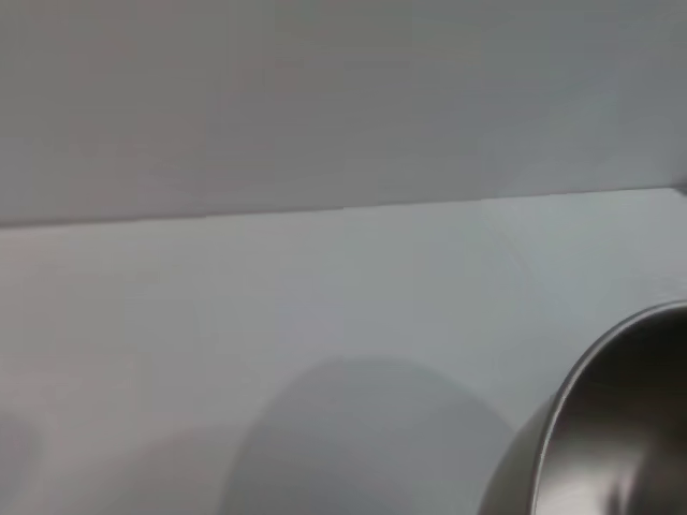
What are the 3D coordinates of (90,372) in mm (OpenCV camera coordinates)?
(-111, 51, 297)

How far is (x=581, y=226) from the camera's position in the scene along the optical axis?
565 millimetres

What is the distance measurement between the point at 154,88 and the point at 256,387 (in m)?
0.152

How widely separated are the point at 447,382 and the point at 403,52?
192 millimetres

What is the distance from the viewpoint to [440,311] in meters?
0.429

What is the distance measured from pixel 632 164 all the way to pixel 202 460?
0.453m

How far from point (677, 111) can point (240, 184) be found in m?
0.357

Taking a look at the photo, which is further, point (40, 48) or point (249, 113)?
point (249, 113)

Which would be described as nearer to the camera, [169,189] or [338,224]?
[169,189]

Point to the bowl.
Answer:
[612, 430]

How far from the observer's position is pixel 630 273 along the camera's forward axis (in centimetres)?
55.0

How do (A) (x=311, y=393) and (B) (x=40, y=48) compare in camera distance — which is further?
(A) (x=311, y=393)

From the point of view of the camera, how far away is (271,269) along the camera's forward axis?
38.8 centimetres

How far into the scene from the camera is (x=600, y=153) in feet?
1.726

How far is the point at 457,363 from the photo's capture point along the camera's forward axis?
40.7cm

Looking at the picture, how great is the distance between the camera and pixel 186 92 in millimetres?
302

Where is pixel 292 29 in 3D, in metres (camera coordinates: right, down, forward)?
(-0.020, -0.103, 0.294)

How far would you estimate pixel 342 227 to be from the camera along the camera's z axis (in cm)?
43.7
